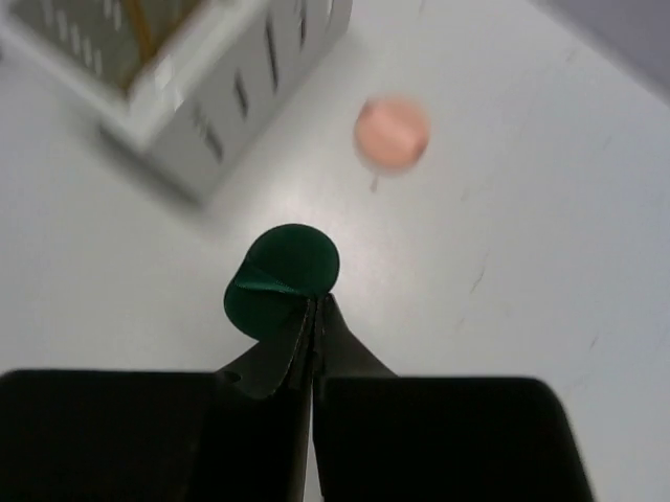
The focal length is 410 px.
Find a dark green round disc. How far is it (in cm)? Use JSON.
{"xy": [289, 267], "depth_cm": 14.8}
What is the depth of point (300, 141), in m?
0.335
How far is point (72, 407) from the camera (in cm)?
3.2
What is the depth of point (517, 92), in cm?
35.2
